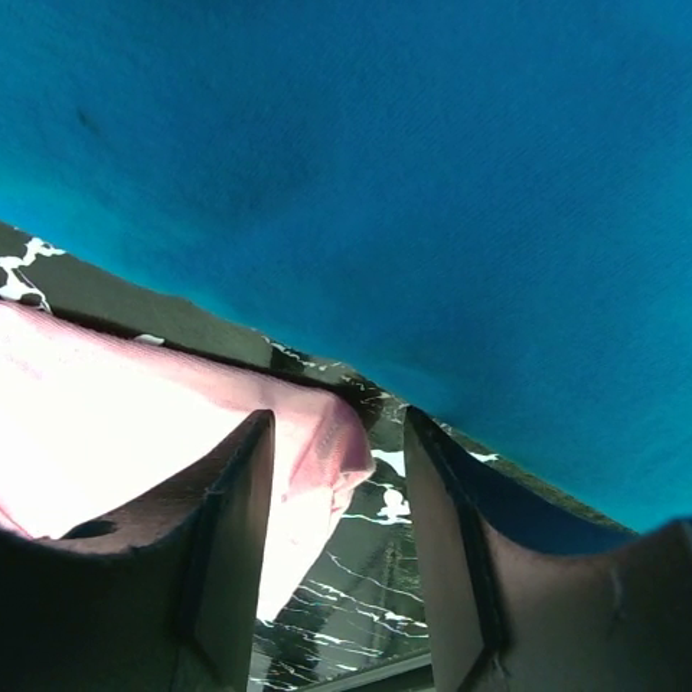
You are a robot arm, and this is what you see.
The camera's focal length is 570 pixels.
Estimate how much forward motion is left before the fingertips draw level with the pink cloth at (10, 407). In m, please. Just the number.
0.021

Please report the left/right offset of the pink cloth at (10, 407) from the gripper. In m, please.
left 0.105

